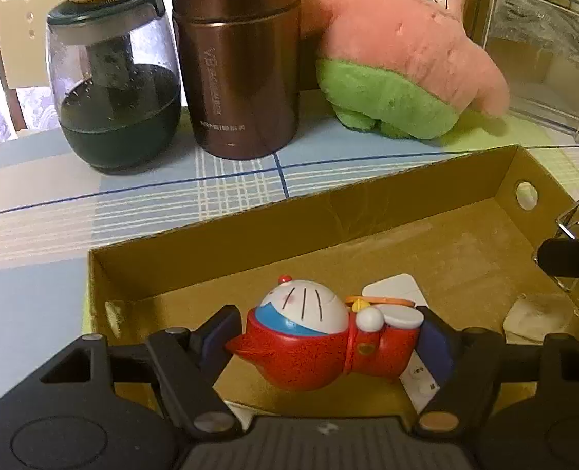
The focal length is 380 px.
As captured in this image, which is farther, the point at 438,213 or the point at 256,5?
the point at 438,213

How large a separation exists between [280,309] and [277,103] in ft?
0.795

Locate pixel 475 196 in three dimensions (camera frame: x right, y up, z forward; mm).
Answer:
(162, 33, 307)

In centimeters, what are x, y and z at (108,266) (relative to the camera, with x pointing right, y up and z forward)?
(-11.2, -2.0, 21.8)

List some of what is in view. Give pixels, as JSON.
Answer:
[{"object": "white card", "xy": [397, 288]}]

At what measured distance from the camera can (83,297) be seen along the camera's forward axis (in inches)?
10.09

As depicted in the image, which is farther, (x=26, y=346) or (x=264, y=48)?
(x=264, y=48)

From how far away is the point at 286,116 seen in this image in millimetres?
346

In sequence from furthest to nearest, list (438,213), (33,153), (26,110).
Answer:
(26,110) > (33,153) > (438,213)

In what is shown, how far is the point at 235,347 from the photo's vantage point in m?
0.126

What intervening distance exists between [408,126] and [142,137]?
24.8 centimetres

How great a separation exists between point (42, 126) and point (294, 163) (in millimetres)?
1223

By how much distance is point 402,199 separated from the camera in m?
0.271

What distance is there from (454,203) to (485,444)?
0.925 ft

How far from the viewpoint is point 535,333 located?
0.671ft

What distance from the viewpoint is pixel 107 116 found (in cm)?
28.5

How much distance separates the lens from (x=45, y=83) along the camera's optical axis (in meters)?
0.854

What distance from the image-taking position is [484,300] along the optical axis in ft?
0.836
